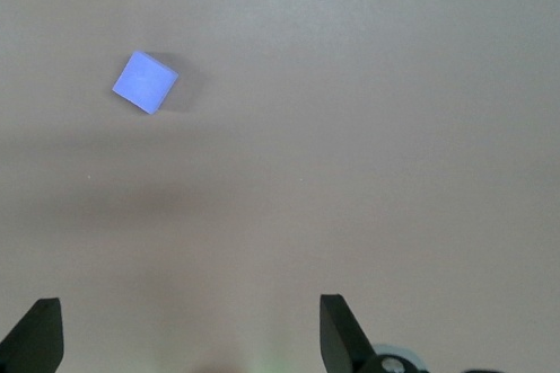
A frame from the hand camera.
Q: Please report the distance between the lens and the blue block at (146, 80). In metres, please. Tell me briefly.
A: Looking through the camera, the blue block at (146, 80) is about 0.557 m away.
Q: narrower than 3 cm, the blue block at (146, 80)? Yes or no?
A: no
